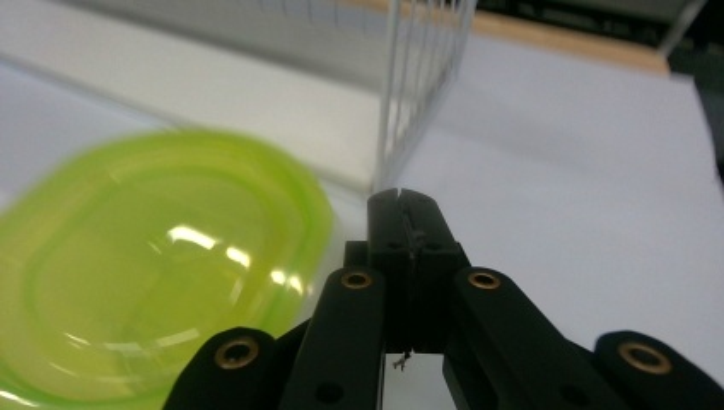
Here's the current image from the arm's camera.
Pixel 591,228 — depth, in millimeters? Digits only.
199
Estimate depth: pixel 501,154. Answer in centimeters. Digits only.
23.5
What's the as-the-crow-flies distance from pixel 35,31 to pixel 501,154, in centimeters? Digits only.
36.6
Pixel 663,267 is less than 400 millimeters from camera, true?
Yes.
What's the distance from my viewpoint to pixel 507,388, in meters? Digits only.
0.051
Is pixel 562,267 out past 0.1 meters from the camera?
Yes.
